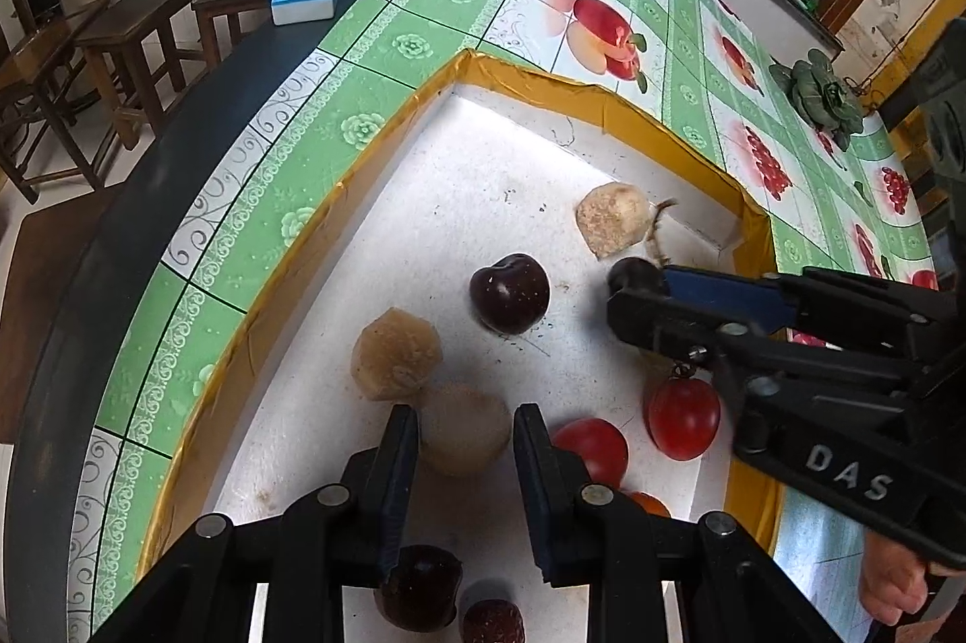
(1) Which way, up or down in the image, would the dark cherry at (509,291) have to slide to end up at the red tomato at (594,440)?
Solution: down
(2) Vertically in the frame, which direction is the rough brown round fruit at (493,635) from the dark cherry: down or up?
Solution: down
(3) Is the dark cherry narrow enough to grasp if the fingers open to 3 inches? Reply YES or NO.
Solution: YES
